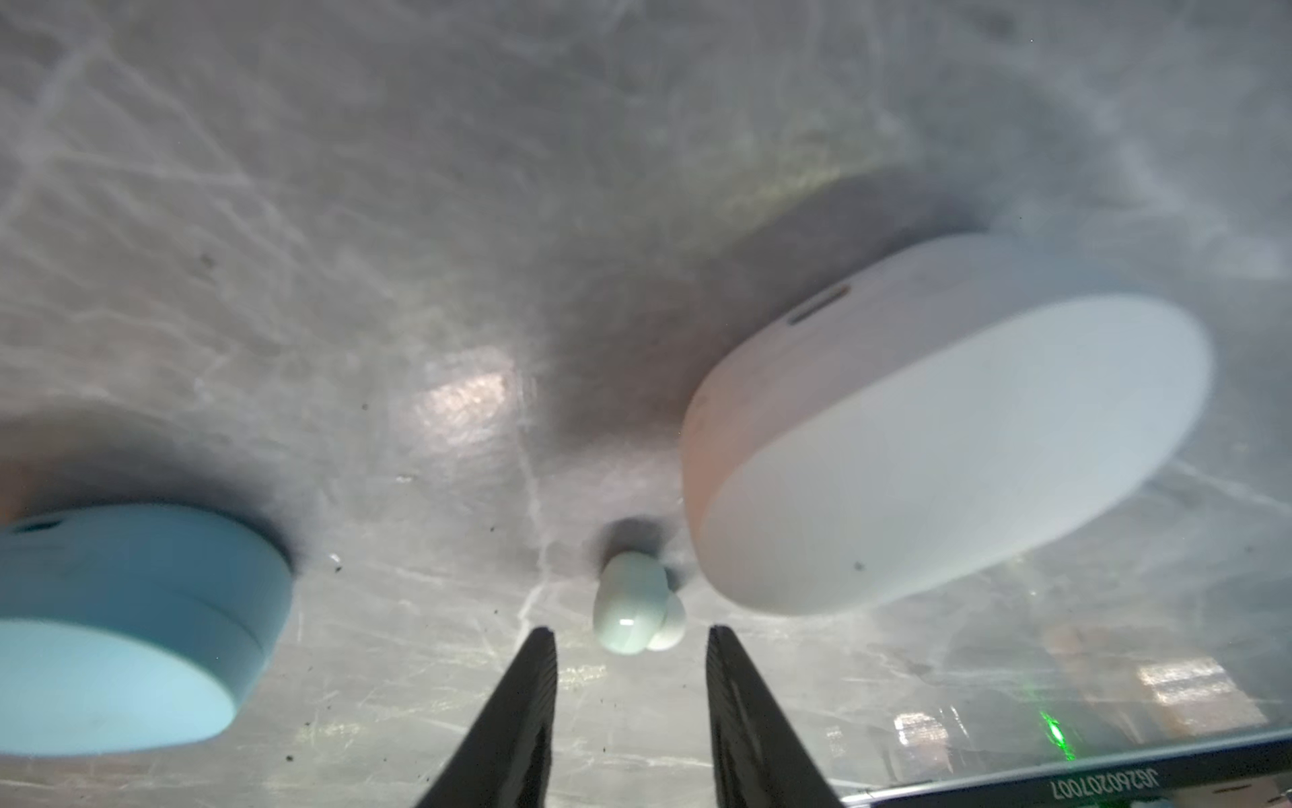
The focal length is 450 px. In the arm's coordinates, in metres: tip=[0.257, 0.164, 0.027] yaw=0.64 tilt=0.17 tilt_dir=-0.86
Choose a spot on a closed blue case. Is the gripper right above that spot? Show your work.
Closed blue case: pixel (119, 631)
Where the gripper would land: (626, 649)
Gap right in the image ≈ -0.073 m
Gap up in the image ≈ 0.031 m
Image right, in the arm's axes = (cos(yaw), sin(yaw)) = (cos(0.64), sin(0.64)) = (0.802, 0.597)
Image up, in the arm's axes = (-sin(yaw), cos(yaw)) = (-0.597, 0.802)
Move = gap right × image right + gap up × image up = -0.073 × (0.802, 0.597) + 0.031 × (-0.597, 0.802) = (-0.077, -0.019) m
Target = tip + move = (0.257, 0.164) + (-0.077, -0.019) = (0.180, 0.145) m
Distance to move = √((-0.077)² + (-0.019)²) = 0.079 m
Lined up (within 0.02 m)? 0.079 ≥ 0.02, so no
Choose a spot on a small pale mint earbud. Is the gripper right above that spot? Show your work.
Small pale mint earbud: pixel (634, 604)
Where the gripper would land: (626, 649)
Gap right in the image ≈ 0.002 m
Gap up in the image ≈ 0.011 m
Image right, in the arm's axes = (cos(yaw), sin(yaw)) = (cos(0.64), sin(0.64)) = (0.802, 0.597)
Image up, in the arm's axes = (-sin(yaw), cos(yaw)) = (-0.597, 0.802)
Move = gap right × image right + gap up × image up = 0.002 × (0.802, 0.597) + 0.011 × (-0.597, 0.802) = (-0.005, 0.010) m
Target = tip + move = (0.257, 0.164) + (-0.005, 0.010) = (0.252, 0.174) m
Distance to move = √((-0.005)² + 0.010²) = 0.011 m
Lined up (within 0.02 m)? 0.011 < 0.02, so yes
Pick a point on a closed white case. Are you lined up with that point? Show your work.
Closed white case: pixel (943, 432)
Where the gripper would land: (626, 649)
Gap right in the image ≈ 0.033 m
Gap up in the image ≈ 0.065 m
Image right, in the arm's axes = (cos(yaw), sin(yaw)) = (cos(0.64), sin(0.64)) = (0.802, 0.597)
Image up, in the arm's axes = (-sin(yaw), cos(yaw)) = (-0.597, 0.802)
Move = gap right × image right + gap up × image up = 0.033 × (0.802, 0.597) + 0.065 × (-0.597, 0.802) = (-0.012, 0.072) m
Target = tip + move = (0.257, 0.164) + (-0.012, 0.072) = (0.245, 0.236) m
Distance to move = √((-0.012)² + 0.072²) = 0.073 m
Lined up (within 0.02 m)? 0.073 ≥ 0.02, so no
